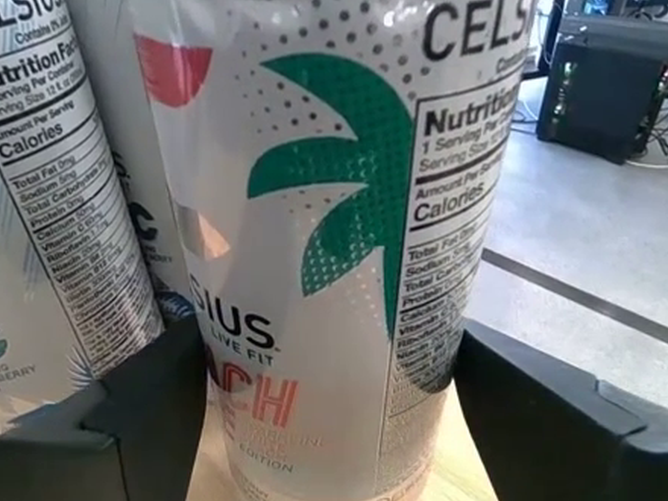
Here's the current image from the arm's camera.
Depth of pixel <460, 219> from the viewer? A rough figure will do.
7 centimetres
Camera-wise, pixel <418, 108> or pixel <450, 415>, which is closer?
pixel <418, 108>
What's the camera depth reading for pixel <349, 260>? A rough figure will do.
7 centimetres
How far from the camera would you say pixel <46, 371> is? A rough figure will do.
11 centimetres
